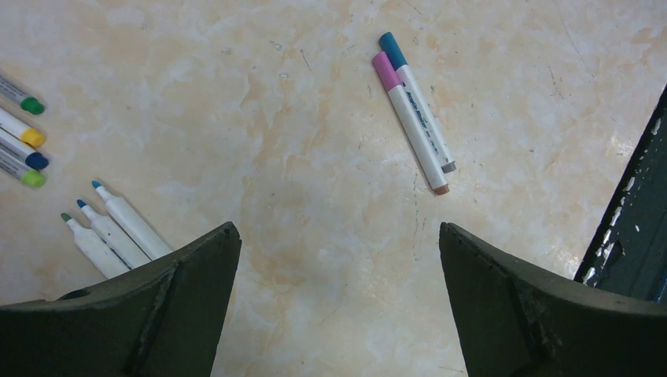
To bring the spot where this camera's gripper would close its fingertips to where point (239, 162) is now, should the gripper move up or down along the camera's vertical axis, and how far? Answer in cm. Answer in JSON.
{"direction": "up", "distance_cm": 3.9}

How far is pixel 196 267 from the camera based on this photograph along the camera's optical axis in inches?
4.10

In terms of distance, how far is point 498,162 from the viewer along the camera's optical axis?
28.4 cm

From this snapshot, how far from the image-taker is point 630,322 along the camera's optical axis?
5.1cm

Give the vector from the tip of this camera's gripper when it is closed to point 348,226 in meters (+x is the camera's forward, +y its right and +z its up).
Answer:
(0.110, 0.007, -0.009)

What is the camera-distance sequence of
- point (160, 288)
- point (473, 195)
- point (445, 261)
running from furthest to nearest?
point (473, 195) > point (445, 261) > point (160, 288)

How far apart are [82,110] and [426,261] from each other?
0.908 feet

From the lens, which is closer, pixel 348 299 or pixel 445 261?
pixel 445 261

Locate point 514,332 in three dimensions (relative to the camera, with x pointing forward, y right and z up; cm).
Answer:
(8.5, 4.4, -3.6)

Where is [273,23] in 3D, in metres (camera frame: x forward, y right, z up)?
(0.268, -0.052, 0.131)

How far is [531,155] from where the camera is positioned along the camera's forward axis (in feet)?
0.948

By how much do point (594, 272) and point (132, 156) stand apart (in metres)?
0.378

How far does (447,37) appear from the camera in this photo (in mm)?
290

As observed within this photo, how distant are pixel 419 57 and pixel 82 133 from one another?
10.34 inches

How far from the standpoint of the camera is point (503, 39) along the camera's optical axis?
0.977 feet

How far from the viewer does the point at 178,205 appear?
242 millimetres

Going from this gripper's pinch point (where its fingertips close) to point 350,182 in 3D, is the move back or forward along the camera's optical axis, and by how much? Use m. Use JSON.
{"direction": "forward", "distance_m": 0.114}

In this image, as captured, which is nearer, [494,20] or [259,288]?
[259,288]

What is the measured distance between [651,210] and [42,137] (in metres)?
0.488

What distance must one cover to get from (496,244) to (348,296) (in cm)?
12.8

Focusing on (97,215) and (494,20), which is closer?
(97,215)

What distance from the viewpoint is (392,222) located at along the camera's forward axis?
0.867 feet

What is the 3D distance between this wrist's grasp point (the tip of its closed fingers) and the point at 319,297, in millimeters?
118

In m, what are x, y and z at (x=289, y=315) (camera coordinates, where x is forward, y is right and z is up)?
(0.245, -0.036, -0.092)

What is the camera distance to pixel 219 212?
0.246m

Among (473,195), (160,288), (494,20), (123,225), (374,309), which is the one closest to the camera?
(160,288)

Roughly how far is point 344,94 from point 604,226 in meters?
0.252
